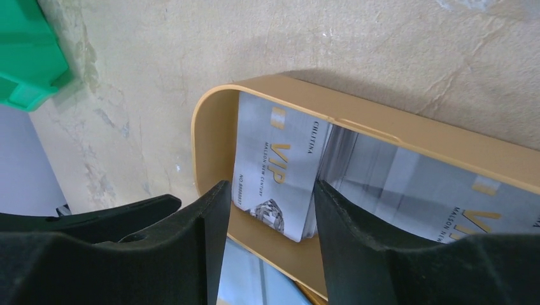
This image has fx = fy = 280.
Query: Which way is the tan tray located at (507, 162) from the fingertips, left or right, and how far? Report lengths in meters. Tell me briefly.
Result: Estimate: 0.080 m to the right.
